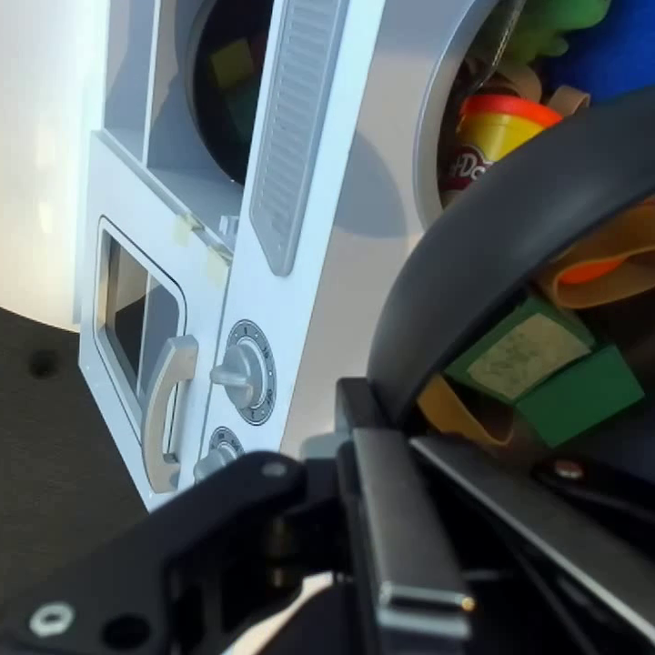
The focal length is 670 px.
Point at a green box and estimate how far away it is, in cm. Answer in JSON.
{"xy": [592, 389], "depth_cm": 18.0}
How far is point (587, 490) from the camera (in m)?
0.12
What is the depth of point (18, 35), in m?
0.59
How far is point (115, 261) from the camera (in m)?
0.60
